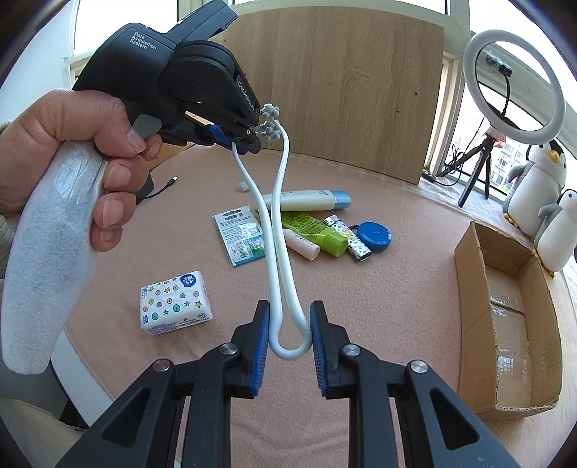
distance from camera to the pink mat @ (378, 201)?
about 36.4 cm
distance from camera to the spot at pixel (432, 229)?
about 31.8 cm
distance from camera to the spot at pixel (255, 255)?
about 26.9 cm
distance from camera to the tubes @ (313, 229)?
about 28.5 cm
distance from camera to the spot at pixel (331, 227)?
about 29.7 cm
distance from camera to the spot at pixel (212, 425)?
about 4.2 cm
